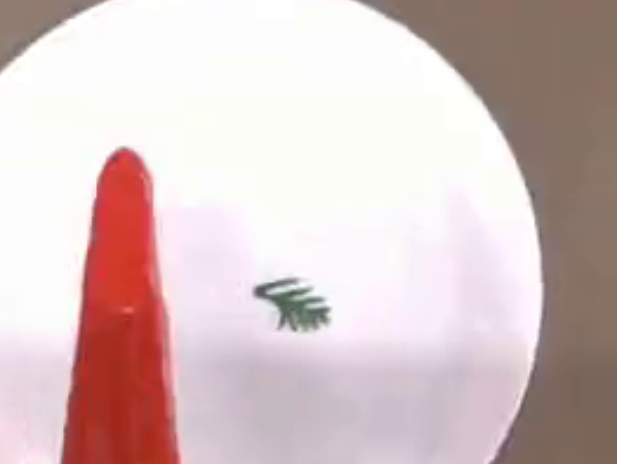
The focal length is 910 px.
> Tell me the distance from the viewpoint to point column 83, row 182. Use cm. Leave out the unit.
26.6
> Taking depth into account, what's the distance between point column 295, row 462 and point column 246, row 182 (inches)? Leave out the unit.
3.4
